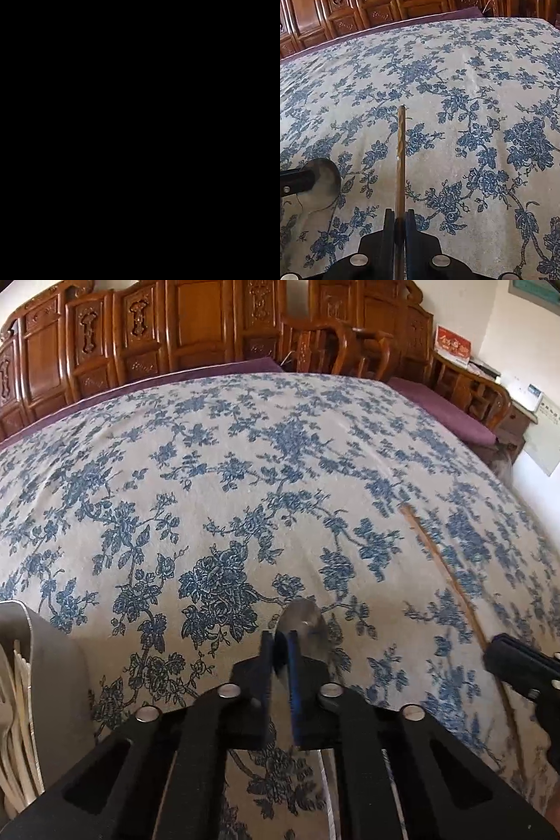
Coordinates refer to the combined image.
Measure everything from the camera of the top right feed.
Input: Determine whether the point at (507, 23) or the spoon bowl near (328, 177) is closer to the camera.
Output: the spoon bowl near (328, 177)
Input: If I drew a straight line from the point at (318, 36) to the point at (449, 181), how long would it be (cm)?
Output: roughly 138.3 cm
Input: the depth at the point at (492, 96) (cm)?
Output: roughly 25.5 cm
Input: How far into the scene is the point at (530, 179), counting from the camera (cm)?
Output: roughly 16.7 cm
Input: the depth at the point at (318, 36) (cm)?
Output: roughly 118.7 cm
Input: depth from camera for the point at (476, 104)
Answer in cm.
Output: roughly 24.9 cm
